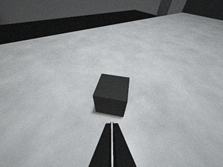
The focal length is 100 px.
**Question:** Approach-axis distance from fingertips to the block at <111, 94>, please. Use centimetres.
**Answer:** 8.4

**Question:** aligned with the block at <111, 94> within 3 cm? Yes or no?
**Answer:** yes

